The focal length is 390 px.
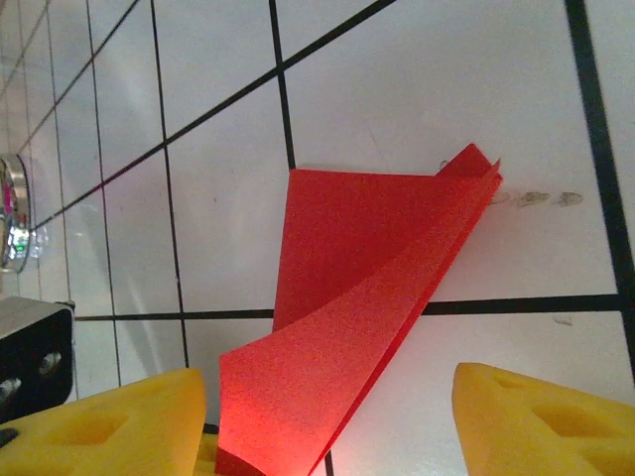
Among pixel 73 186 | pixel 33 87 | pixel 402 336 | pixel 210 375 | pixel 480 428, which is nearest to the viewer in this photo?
pixel 480 428

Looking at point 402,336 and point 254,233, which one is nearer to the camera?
point 402,336

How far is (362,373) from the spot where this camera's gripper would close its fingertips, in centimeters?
3.7

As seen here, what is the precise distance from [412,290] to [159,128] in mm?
186

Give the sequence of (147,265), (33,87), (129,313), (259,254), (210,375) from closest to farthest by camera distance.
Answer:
(259,254) < (210,375) < (147,265) < (129,313) < (33,87)

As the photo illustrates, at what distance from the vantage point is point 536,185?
9.9 cm

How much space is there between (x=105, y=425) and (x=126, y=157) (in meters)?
0.23

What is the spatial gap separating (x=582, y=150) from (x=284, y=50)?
11.6 centimetres

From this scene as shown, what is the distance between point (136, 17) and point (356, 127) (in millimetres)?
200

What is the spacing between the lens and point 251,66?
173 mm

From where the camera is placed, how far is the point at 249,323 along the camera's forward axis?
0.18 m

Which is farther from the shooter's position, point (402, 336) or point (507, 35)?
point (402, 336)

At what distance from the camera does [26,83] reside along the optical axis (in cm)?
43.8

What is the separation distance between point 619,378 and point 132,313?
263mm

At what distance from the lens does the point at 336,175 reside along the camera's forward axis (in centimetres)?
14.1

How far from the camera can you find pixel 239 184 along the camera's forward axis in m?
0.18

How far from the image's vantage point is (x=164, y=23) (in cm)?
22.4

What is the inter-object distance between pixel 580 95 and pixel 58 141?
415 millimetres

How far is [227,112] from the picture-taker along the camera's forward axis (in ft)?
0.61

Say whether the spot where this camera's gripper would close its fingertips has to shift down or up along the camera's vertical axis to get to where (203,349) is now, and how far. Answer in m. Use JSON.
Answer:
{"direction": "down", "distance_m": 0.022}

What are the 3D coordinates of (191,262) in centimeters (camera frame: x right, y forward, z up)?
(-6.7, 21.1, -1.1)

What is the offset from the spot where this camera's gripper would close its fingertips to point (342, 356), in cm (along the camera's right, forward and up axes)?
(0.6, 3.5, -0.3)

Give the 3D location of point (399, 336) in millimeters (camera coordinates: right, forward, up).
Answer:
(26, 124, -30)

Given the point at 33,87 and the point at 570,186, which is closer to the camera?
the point at 570,186

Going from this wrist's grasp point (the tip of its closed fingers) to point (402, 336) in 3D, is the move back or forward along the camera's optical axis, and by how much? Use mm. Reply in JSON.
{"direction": "forward", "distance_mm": 31}

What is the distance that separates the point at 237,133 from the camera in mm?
181

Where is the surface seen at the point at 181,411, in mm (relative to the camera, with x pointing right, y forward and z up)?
(-28, 81, -35)
